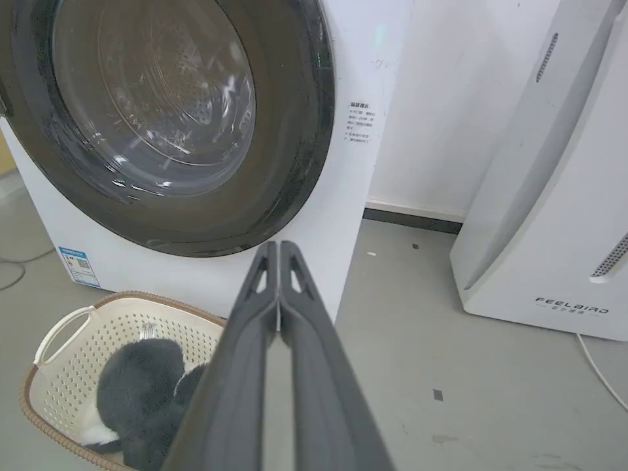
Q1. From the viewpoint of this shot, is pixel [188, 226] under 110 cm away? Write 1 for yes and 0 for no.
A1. 1

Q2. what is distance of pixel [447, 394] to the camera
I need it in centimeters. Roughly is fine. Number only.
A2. 64

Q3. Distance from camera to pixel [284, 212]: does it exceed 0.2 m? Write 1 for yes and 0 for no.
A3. 1

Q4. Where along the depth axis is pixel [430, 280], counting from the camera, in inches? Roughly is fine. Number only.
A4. 35

